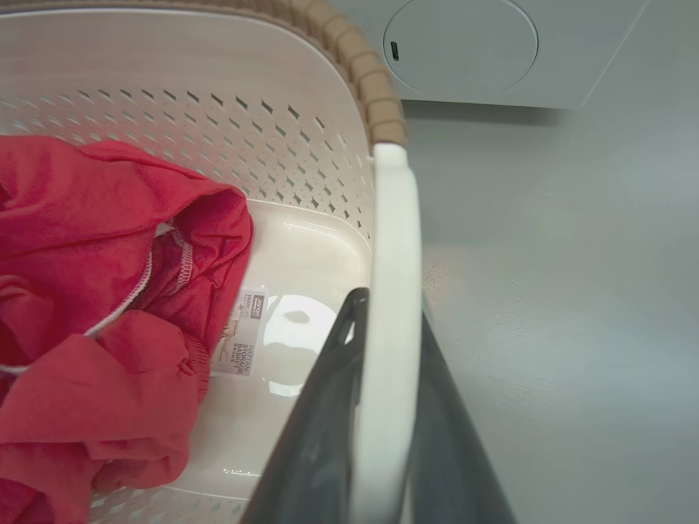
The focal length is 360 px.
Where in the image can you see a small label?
(249, 331)

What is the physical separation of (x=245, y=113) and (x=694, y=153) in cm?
28.1

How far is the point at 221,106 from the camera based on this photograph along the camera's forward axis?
0.200 meters

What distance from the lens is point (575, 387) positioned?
183mm

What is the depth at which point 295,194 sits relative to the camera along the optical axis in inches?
9.51

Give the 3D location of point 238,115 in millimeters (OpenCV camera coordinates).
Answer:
(-58, -78, 204)

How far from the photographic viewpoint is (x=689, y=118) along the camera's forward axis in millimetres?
214

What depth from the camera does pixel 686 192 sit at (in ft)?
0.664

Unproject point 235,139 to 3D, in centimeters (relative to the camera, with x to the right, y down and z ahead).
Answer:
(-6.4, -7.0, 21.9)

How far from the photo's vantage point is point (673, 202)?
0.664ft

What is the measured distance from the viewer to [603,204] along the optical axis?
210 mm

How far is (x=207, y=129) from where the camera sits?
21.4cm
